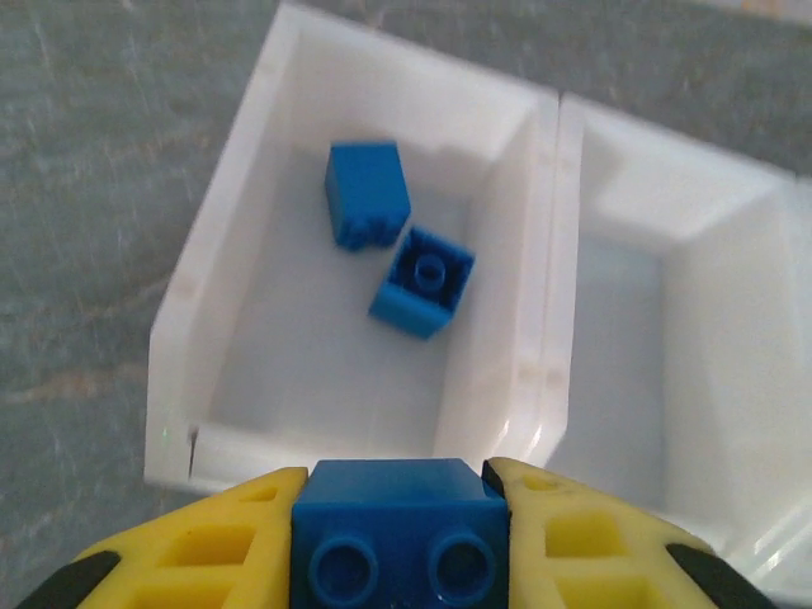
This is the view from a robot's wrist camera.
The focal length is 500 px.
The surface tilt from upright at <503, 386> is 4°.
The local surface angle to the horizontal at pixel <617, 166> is 87°.
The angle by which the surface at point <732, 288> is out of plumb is 1°.
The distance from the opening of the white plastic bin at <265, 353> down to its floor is 8cm.
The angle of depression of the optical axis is 66°.
